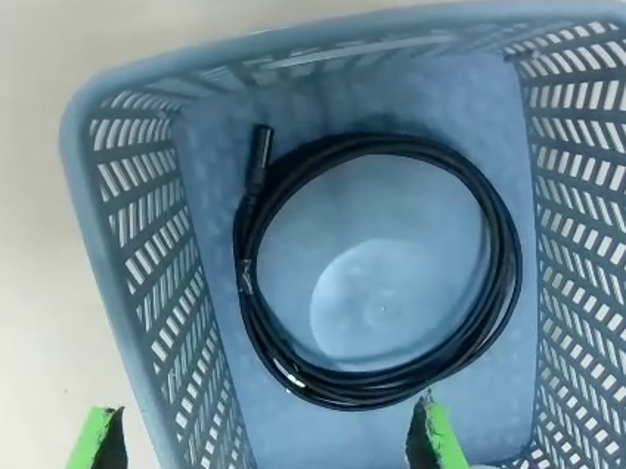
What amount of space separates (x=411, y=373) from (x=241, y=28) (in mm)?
228

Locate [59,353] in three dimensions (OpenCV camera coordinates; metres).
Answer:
(-0.168, 0.078, 0.321)

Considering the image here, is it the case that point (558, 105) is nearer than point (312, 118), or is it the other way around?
point (558, 105)

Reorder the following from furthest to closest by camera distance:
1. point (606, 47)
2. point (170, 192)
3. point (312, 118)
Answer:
point (312, 118) > point (170, 192) > point (606, 47)

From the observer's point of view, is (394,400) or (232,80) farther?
(394,400)

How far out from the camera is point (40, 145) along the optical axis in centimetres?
28.5

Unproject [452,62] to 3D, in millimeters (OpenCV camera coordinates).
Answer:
(79, -96, 282)

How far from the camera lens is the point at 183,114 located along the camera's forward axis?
0.920 ft

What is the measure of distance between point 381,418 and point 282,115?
8.05 inches

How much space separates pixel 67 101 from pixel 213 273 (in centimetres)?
13.3

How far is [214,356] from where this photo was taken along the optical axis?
0.297 m

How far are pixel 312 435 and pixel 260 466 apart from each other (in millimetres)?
45

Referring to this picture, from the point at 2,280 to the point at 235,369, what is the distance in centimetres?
16.5

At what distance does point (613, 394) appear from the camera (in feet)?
0.768

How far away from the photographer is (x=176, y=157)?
28.4cm

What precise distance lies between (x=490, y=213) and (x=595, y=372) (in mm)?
108

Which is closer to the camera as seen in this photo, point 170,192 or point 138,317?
point 138,317

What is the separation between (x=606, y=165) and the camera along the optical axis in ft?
0.717

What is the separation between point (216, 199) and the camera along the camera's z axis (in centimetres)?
29.4

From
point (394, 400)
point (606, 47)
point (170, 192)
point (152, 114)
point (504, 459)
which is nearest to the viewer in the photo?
point (606, 47)

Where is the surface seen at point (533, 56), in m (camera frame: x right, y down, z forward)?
(0.118, -0.095, 0.257)

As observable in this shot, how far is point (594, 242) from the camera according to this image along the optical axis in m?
0.242

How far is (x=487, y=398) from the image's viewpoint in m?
0.340
